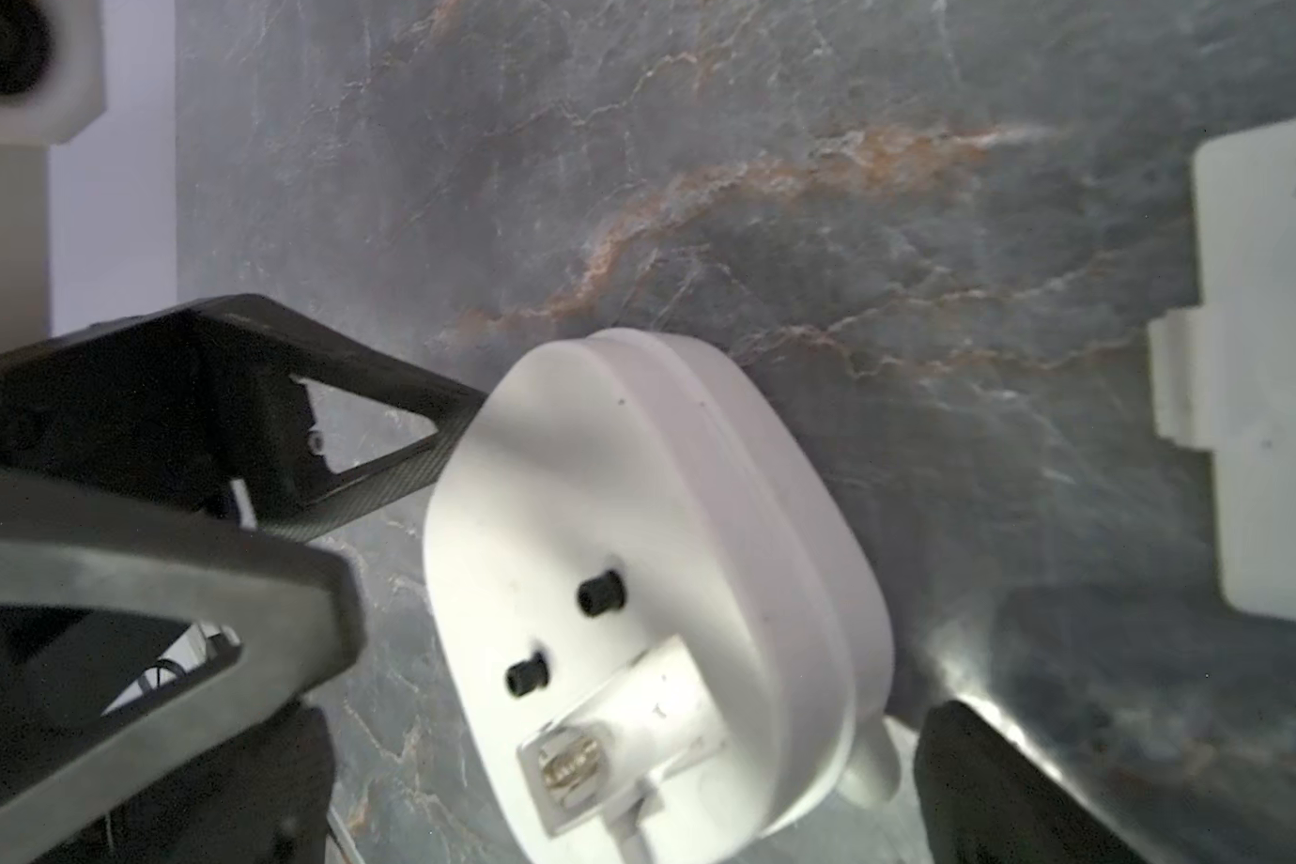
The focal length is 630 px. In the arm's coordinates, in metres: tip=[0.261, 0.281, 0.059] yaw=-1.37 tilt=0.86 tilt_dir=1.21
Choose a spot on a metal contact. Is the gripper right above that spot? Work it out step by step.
Metal contact: at (570, 763)
Going straight down, the gripper lands at: (665, 716)
Error right in the picture ≈ -0.017 m
Error up in the picture ≈ -0.013 m
Picture right, in the arm's axes = (cos(yaw), sin(yaw)) = (cos(-1.37), sin(-1.37)) = (0.199, -0.980)
Picture up, in the arm's axes = (-sin(yaw), cos(yaw)) = (0.980, 0.199)
Move = error right × picture right + error up × picture up = -0.017 × (0.199, -0.980) + (-0.013) × (0.980, 0.199) = (-0.016, 0.014) m
New position = tip + move = (0.261, 0.281) + (-0.016, 0.014) = (0.245, 0.295) m
Distance to move = √((-0.016)² + 0.014²) = 0.021 m
Lined up (within 0.02 m)? 0.021 ≥ 0.02, so no
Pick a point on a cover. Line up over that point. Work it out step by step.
Cover: at (1291, 372)
Going straight down, the gripper lands at: (665, 716)
Error right in the picture ≈ 0.069 m
Error up in the picture ≈ 0.053 m
Picture right, in the arm's axes = (cos(yaw), sin(yaw)) = (cos(-1.37), sin(-1.37)) = (0.199, -0.980)
Picture up, in the arm's axes = (-sin(yaw), cos(yaw)) = (0.980, 0.199)
Move = error right × picture right + error up × picture up = 0.069 × (0.199, -0.980) + 0.053 × (0.980, 0.199) = (0.066, -0.057) m
New position = tip + move = (0.261, 0.281) + (0.066, -0.057) = (0.327, 0.224) m
Distance to move = √(0.066² + (-0.057)²) = 0.087 m
Lined up before the move (within 0.02 m)? 0.087 ≥ 0.02, so no
